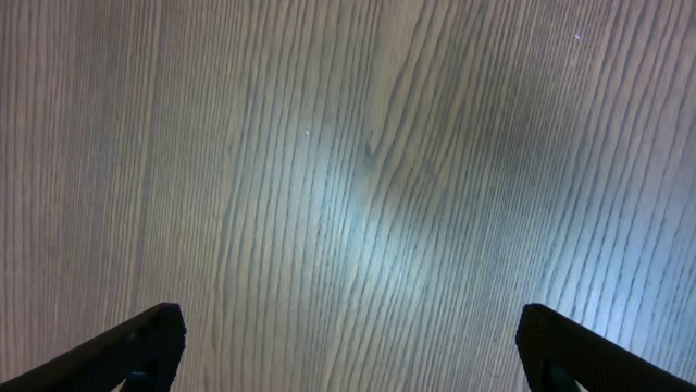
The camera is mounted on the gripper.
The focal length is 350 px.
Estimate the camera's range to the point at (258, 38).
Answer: Roughly 12 inches.
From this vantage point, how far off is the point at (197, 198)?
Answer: Depth: 13 inches.
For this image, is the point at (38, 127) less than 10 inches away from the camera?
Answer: no
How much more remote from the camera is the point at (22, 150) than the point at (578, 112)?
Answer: It's 3 inches deeper.
